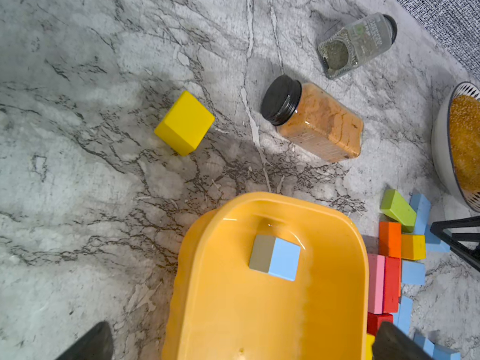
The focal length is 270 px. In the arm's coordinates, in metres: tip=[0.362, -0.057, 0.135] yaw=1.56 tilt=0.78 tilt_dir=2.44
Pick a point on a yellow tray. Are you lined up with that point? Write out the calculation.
Yellow tray: pixel (263, 351)
Where the gripper would land if lowered vertically: (151, 272)
Gap right in the picture ≈ 0.100 m
Gap up in the picture ≈ -0.075 m
Picture right, in the arm's axes = (cos(yaw), sin(yaw)) = (cos(1.56), sin(1.56)) = (0.011, 1.000)
Picture up, in the arm's axes = (-sin(yaw), cos(yaw)) = (-1.000, 0.011)
Move = gap right × picture right + gap up × picture up = 0.100 × (0.011, 1.000) + (-0.075) × (-1.000, 0.011) = (0.076, 0.099) m
Goal = tip + move = (0.362, -0.057) + (0.076, 0.099) = (0.438, 0.042) m
Distance to move = √(0.076² + 0.099²) = 0.125 m
Lined up (within 0.02 m)? 0.125 ≥ 0.02, so no
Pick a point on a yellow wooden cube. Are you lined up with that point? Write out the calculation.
Yellow wooden cube: pixel (369, 353)
Where the gripper would land if lowered vertically: (151, 272)
Gap right in the picture ≈ 0.028 m
Gap up in the picture ≈ -0.001 m
Picture right, in the arm's axes = (cos(yaw), sin(yaw)) = (cos(1.56), sin(1.56)) = (0.011, 1.000)
Picture up, in the arm's axes = (-sin(yaw), cos(yaw)) = (-1.000, 0.011)
Move = gap right × picture right + gap up × picture up = 0.028 × (0.011, 1.000) + (-0.001) × (-1.000, 0.011) = (0.001, 0.028) m
Goal = tip + move = (0.362, -0.057) + (0.001, 0.028) = (0.363, -0.029) m
Distance to move = √(0.001² + 0.028²) = 0.028 m
Lined up (within 0.02 m)? 0.028 ≥ 0.02, so no
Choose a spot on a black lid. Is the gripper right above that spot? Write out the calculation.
Black lid: pixel (282, 97)
Where the gripper would land if lowered vertically: (151, 272)
Gap right in the picture ≈ 0.098 m
Gap up in the picture ≈ 0.134 m
Picture right, in the arm's axes = (cos(yaw), sin(yaw)) = (cos(1.56), sin(1.56)) = (0.011, 1.000)
Picture up, in the arm's axes = (-sin(yaw), cos(yaw)) = (-1.000, 0.011)
Move = gap right × picture right + gap up × picture up = 0.098 × (0.011, 1.000) + 0.134 × (-1.000, 0.011) = (-0.133, 0.099) m
Goal = tip + move = (0.362, -0.057) + (-0.133, 0.099) = (0.229, 0.042) m
Distance to move = √((-0.133)² + 0.099²) = 0.166 m
Lined up (within 0.02 m)? 0.166 ≥ 0.02, so no
